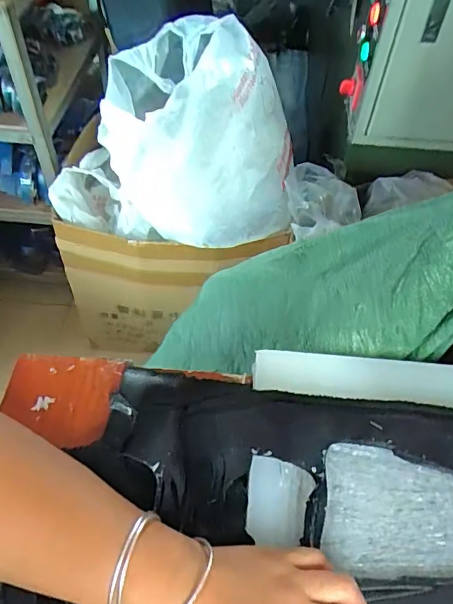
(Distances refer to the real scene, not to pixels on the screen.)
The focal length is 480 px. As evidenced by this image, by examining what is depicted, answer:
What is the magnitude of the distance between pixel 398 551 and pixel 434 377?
16.0cm

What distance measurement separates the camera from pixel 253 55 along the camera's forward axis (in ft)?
3.384

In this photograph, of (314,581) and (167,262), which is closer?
(314,581)

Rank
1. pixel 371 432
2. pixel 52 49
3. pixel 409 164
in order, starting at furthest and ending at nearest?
pixel 52 49
pixel 409 164
pixel 371 432

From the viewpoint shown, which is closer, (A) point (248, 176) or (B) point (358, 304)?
(B) point (358, 304)

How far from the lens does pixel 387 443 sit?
0.390 m

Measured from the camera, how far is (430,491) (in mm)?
383

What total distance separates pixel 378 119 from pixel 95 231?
2.144 feet

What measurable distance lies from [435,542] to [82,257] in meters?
1.015

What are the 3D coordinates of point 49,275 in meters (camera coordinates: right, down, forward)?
(-0.575, -0.086, 1.554)

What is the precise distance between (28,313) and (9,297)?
0.086 meters

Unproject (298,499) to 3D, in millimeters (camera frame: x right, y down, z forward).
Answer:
(58, 158, 382)

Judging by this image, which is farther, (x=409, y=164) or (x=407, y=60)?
(x=409, y=164)

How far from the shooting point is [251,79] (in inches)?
41.47

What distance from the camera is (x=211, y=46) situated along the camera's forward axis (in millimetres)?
970

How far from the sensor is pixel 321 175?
117.8 cm

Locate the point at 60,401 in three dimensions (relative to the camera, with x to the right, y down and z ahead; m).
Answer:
(-0.151, 0.091, 0.435)

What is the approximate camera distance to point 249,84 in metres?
1.050

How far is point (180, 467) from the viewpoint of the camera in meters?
0.368

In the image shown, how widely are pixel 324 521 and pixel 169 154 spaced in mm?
816

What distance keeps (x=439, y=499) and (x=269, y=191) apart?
2.811 feet

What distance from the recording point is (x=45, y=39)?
3.881 feet

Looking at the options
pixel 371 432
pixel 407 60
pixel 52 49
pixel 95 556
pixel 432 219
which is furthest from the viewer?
pixel 52 49
